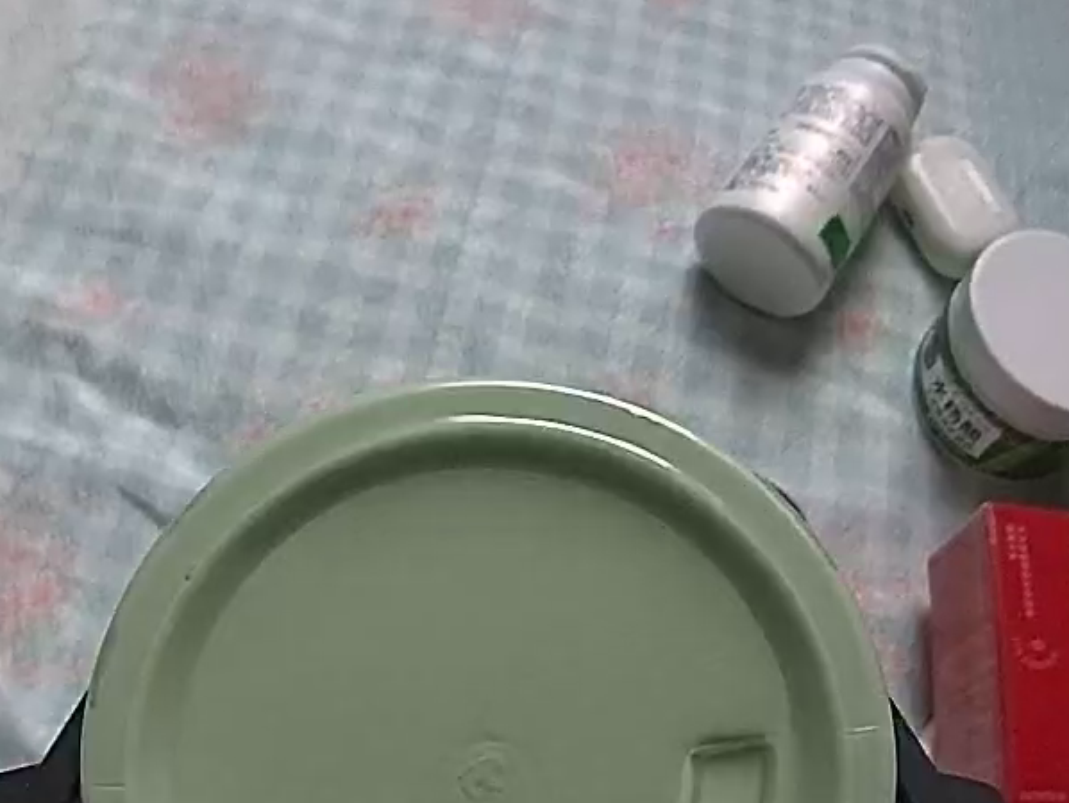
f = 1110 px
Suppose a gust pushed the white-lidded green jar at pixel x=1032, y=362 rightward in the camera's view. Would that bring it nearer to the white bottle at pixel x=808, y=183 side to side?
[A] no [B] yes

A

To find the white bottle at pixel x=808, y=183 in the image after spotting the white-lidded green jar at pixel x=1032, y=362, should I look left or right?
[A] left [B] right

A

